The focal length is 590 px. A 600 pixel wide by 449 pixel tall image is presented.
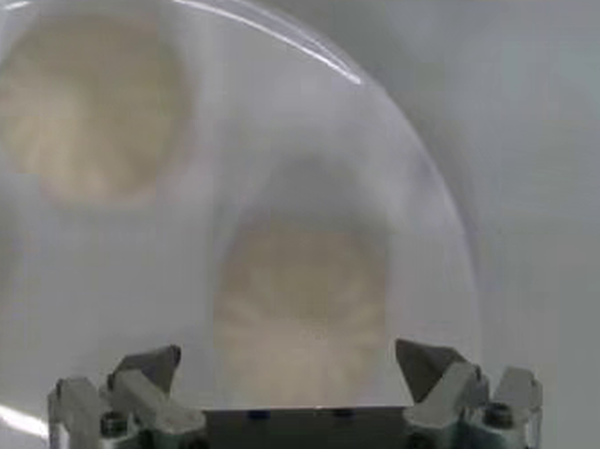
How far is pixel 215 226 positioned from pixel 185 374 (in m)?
0.071

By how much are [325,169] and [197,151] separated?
62 mm

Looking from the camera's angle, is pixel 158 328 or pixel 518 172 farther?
pixel 518 172

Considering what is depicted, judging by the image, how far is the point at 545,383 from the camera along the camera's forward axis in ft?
1.012

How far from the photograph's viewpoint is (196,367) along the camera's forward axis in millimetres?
274

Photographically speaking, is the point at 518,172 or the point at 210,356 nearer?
the point at 210,356

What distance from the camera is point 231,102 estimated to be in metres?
0.280

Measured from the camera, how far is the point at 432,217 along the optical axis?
0.946 ft

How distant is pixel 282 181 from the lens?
0.286m

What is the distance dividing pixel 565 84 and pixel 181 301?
236 mm

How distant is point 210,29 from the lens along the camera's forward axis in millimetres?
272

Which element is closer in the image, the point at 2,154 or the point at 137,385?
the point at 137,385

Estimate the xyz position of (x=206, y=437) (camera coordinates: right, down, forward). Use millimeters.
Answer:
(-25, 56, 153)

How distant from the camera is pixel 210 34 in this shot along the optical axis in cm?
27.3

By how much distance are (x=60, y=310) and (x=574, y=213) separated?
10.48 inches

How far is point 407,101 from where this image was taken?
309 mm

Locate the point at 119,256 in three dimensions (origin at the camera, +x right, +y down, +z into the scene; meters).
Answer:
(-0.085, 0.015, 0.271)

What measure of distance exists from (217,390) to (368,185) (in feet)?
0.398

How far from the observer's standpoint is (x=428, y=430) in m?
0.152

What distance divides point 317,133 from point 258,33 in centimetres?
5.4

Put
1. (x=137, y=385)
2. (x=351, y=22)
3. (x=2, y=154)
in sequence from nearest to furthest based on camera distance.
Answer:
(x=137, y=385) → (x=2, y=154) → (x=351, y=22)

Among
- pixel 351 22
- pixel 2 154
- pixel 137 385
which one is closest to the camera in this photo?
pixel 137 385

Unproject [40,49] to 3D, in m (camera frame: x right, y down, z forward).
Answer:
(-0.116, -0.078, 0.258)
